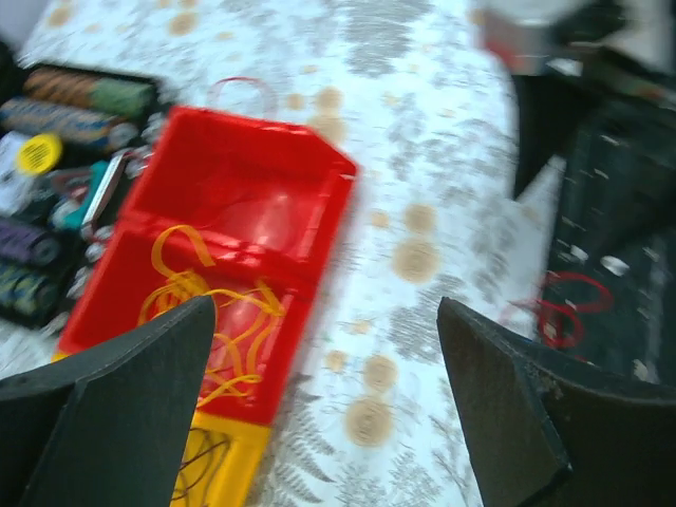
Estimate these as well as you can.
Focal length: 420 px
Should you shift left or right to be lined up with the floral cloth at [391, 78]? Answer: right
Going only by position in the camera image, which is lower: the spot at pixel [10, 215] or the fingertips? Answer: the fingertips
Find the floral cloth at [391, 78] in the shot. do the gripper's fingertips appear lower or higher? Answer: lower
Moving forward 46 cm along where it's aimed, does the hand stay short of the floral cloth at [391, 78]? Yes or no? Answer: no
